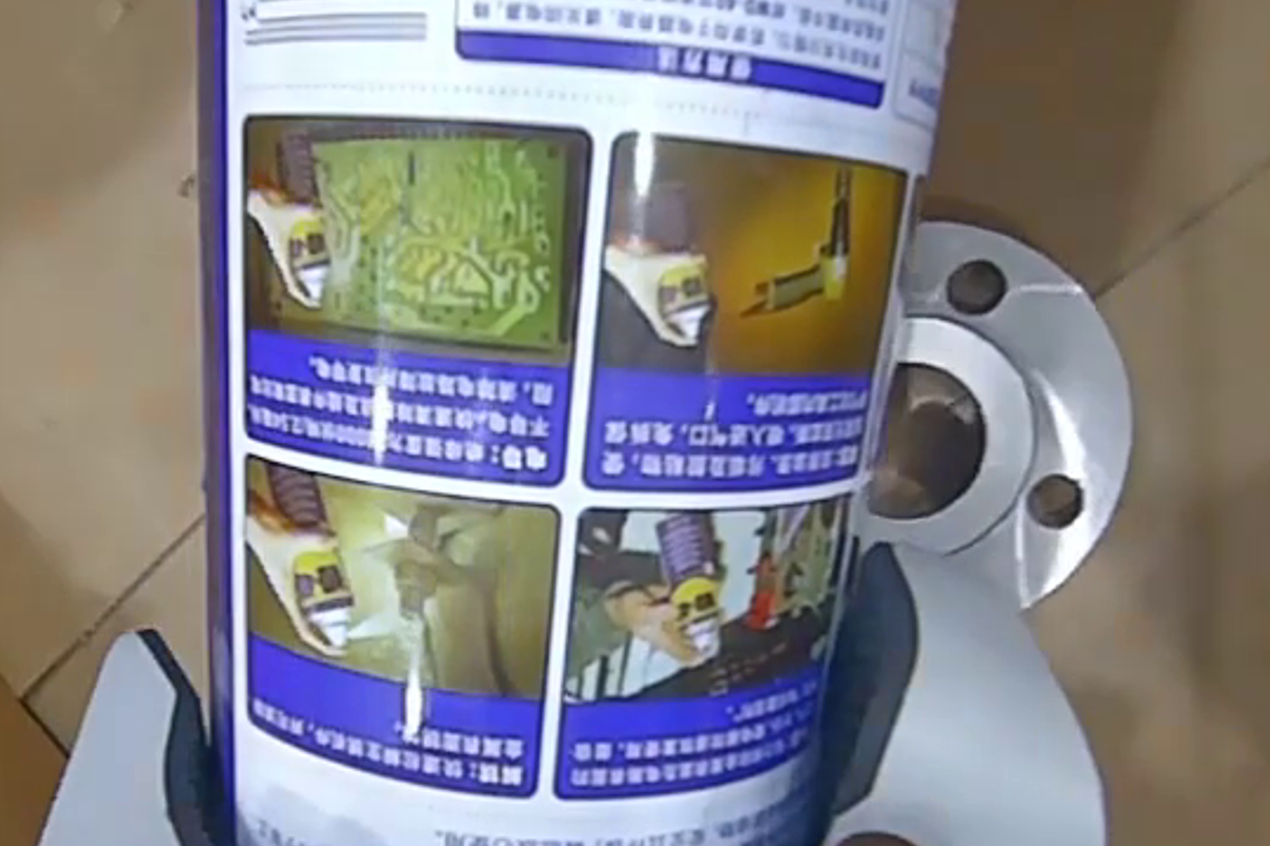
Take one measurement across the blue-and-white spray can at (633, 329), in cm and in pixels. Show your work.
Real span ≈ 5.2 cm
Edge pixels: (217, 329), (896, 329)
Span in the image = 896 − 217 = 679 px
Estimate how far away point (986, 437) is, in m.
0.16
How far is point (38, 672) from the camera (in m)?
0.20
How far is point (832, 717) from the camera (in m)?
0.10
